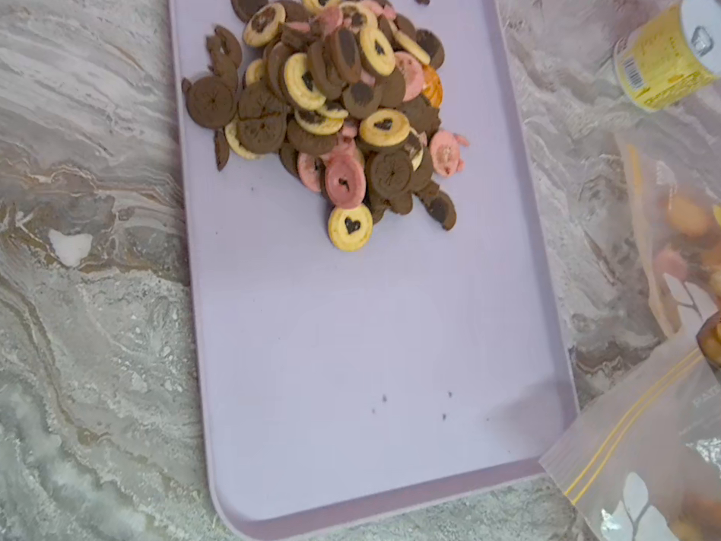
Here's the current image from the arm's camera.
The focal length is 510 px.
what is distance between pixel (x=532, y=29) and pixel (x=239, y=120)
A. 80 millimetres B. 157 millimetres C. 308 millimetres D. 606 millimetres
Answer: C
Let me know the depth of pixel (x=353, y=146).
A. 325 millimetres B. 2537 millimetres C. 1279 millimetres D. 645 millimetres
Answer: A
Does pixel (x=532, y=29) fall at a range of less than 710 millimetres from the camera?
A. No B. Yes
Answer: B
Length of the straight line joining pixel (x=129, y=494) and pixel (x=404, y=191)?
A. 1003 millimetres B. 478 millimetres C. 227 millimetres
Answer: C
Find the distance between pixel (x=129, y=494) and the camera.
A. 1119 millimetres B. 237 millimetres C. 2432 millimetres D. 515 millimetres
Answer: B
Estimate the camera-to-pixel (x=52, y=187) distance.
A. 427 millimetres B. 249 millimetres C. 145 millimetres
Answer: B
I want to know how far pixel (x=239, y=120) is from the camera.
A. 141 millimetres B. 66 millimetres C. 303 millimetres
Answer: C
